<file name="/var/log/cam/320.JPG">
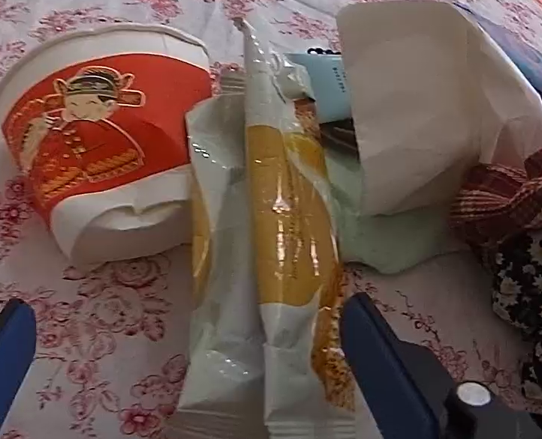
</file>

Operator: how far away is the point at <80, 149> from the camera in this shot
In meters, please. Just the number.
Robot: 0.14
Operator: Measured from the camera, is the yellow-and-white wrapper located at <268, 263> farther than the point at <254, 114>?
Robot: no
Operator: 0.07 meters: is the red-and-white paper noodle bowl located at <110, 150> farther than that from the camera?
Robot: yes
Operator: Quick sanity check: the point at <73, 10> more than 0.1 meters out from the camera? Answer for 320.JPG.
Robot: yes
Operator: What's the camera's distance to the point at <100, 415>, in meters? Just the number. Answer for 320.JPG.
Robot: 0.12
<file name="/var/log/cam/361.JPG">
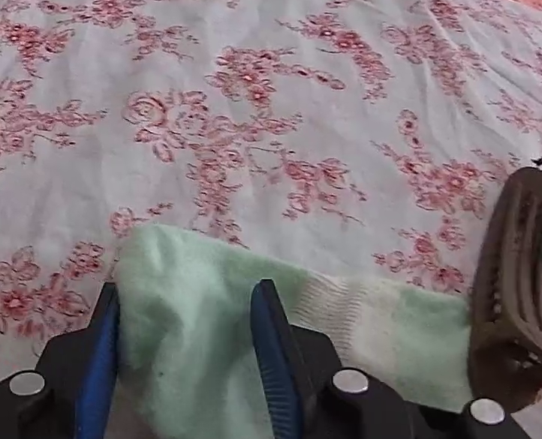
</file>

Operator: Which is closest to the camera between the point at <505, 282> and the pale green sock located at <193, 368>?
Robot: pale green sock located at <193, 368>
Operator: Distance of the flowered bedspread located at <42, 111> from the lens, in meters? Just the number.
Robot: 0.16
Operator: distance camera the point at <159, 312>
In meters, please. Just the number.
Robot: 0.11
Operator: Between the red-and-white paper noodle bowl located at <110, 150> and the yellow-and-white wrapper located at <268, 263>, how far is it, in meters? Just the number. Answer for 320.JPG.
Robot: 0.06
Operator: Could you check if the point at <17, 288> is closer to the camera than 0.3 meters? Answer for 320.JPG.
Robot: yes
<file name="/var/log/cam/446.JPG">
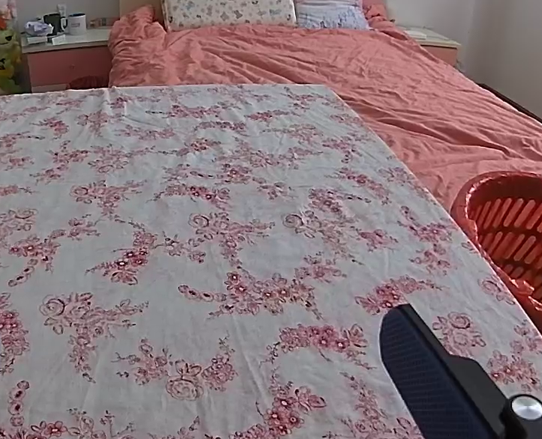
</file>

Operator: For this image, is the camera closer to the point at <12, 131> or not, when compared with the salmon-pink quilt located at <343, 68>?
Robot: yes
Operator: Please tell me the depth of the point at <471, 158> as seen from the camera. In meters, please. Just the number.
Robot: 1.12
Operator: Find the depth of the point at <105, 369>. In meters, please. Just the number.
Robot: 0.25
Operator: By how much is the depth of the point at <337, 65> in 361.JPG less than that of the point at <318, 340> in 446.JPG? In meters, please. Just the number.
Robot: 0.08
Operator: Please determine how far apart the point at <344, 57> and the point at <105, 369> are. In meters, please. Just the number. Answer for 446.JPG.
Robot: 1.81
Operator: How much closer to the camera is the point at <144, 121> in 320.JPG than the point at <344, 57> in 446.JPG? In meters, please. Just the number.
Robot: 1.70
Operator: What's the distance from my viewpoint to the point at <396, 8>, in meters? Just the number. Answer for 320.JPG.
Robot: 0.14
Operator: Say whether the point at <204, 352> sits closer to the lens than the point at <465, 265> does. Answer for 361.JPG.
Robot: yes
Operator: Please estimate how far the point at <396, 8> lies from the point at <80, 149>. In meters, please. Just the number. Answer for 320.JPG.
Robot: 0.11
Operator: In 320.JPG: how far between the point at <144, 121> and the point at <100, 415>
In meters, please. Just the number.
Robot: 0.09
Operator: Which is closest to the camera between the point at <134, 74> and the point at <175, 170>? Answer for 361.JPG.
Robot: point at <175, 170>
